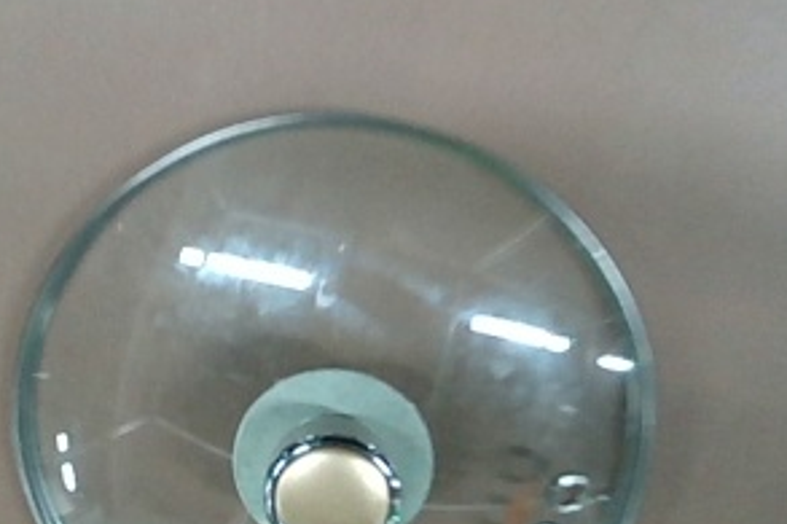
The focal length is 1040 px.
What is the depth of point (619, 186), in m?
0.380
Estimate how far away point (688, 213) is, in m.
0.381
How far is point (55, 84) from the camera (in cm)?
37.7
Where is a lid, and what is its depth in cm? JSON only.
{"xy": [248, 323], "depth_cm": 39.2}
